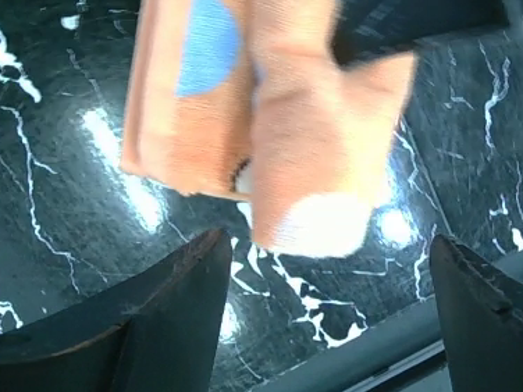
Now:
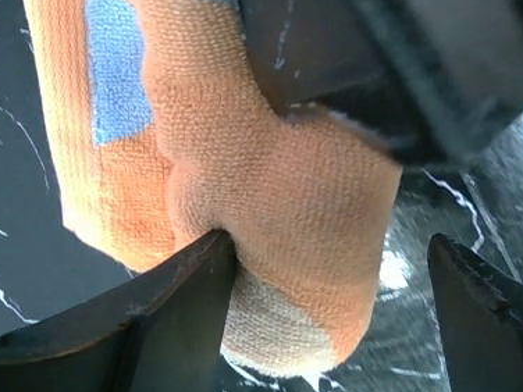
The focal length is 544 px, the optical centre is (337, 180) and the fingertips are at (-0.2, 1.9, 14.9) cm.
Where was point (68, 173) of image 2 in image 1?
[150, 115]
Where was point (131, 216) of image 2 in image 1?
[189, 150]
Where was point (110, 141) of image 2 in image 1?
[186, 94]
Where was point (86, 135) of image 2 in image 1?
[170, 88]
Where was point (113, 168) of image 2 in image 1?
[184, 114]
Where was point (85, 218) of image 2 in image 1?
[154, 149]
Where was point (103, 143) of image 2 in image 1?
[181, 95]
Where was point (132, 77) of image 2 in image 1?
[210, 52]
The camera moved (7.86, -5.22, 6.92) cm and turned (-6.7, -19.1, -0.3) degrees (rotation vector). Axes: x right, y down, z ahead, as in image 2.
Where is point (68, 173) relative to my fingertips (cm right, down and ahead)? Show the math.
Same point in image 1: (150, 115)
Lens distortion: small
With the camera's turn undone = (150, 115) rotated by (6.7, 19.1, 0.3) degrees = (337, 54)
Disparity in x = 337 - 68 = 269 px
Pixels from centre = 337 - 337 = 0 px
Depth = (focal length * move right - pixels from centre * move ahead) / disparity = (544 * 7.86 - 0 * 6.92) / 269 = (4275.84 - 0) / 269 = 4275.84 / 269 = 15.9 cm
Right of the camera = (x - centre x) * depth / focal length = (68 - 337) * 15.9 / 544 = -7.9 cm
Down from the camera = (y - centre y) * depth / focal length = (173 - 180) * 15.9 / 544 = -0.2 cm
From the fingertips = (right, down, depth) - fingertips = (-7.9, -0.2, 15.9) - (-0.2, 1.9, 14.9) = (-7.7, -2.1, 1.0) cm
If I closed now, would that point be between the fingertips? no
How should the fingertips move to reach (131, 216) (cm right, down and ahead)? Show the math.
Same point in image 1: (189, 150)
Lens distortion: small
With the camera's turn undone = (189, 150) rotated by (6.7, 19.1, 0.3) degrees = (374, 87)
Disparity in x = 374 - 131 = 243 px
Pixels from centre = 374 - 337 = 37 px
Depth = (focal length * move right - pixels from centre * move ahead) / disparity = (544 * 7.86 - 37 * 6.92) / 243 = (4275.84 - 256.04) / 243 = 4019.8 / 243 = 16.5 cm
Right of the camera = (x - centre x) * depth / focal length = (131 - 337) * 16.5 / 544 = -6.2 cm
Down from the camera = (y - centre y) * depth / focal length = (216 - 180) * 16.5 / 544 = 1.1 cm
From the fingertips = (right, down, depth) - fingertips = (-6.2, 1.1, 16.5) - (-0.2, 1.9, 14.9) = (-6.0, -0.8, 1.6) cm
If I closed now, would that point be between the fingertips? no
